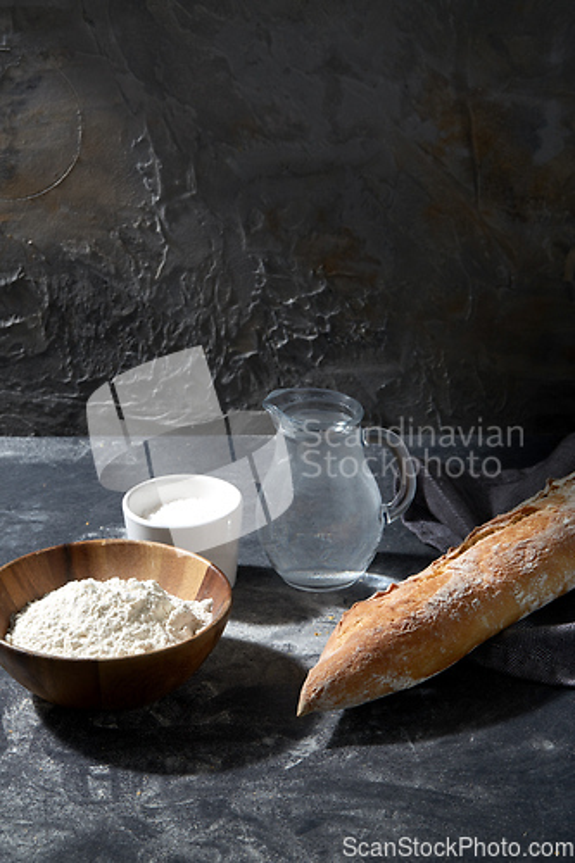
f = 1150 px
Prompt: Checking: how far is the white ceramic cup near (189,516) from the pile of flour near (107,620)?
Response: 17.5 centimetres.

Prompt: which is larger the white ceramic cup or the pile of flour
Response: The pile of flour.

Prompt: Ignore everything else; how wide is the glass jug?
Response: 13.0 centimetres.

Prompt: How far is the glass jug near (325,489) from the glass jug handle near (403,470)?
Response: 7.2 centimetres.

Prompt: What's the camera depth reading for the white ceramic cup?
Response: 99.7 centimetres.

